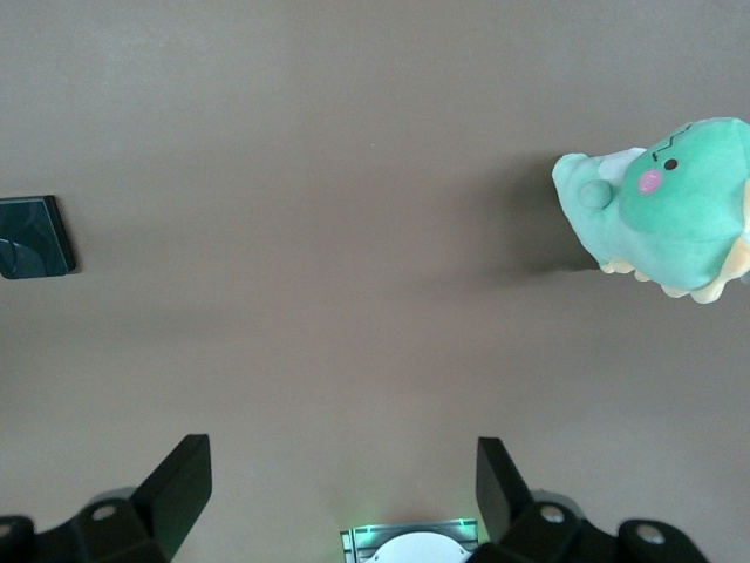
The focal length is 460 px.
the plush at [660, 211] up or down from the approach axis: up
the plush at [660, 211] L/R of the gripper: right
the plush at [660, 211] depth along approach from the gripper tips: 17.0 cm
